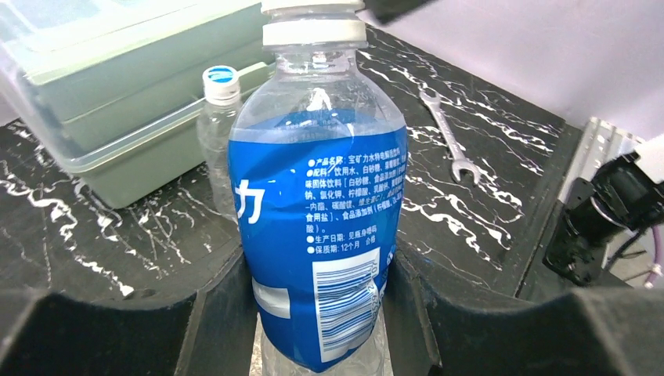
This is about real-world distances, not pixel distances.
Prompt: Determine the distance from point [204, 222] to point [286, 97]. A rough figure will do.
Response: I'd say 39 cm.

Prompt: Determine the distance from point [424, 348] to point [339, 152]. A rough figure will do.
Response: I'd say 5 cm.

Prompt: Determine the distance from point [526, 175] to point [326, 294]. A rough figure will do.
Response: I'd say 58 cm.

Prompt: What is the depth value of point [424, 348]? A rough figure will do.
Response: About 8 cm.

